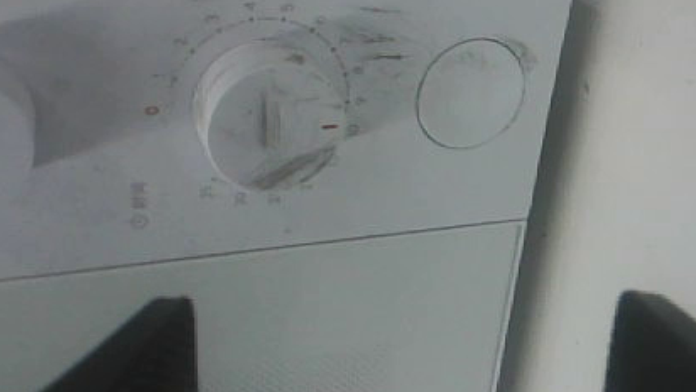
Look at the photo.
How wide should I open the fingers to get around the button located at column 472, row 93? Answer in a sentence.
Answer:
I'd estimate 1.4 inches.
